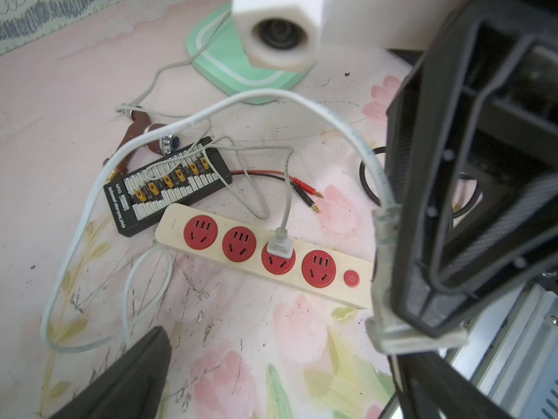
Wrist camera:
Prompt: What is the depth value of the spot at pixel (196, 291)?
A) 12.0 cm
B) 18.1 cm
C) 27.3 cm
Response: C) 27.3 cm

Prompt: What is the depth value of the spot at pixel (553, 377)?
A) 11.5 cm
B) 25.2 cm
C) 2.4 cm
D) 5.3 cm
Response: B) 25.2 cm

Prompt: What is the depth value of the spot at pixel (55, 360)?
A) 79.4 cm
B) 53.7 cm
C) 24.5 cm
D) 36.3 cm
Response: C) 24.5 cm

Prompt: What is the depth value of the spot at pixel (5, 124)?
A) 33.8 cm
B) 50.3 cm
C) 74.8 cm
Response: A) 33.8 cm

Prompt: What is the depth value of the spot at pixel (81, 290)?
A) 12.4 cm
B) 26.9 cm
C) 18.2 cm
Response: B) 26.9 cm

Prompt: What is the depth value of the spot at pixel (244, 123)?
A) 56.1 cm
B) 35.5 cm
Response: B) 35.5 cm

